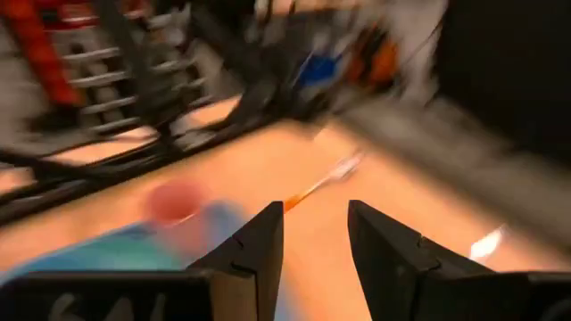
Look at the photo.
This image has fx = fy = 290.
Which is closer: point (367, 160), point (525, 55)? point (367, 160)
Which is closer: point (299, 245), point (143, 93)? point (299, 245)
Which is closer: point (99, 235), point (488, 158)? point (99, 235)
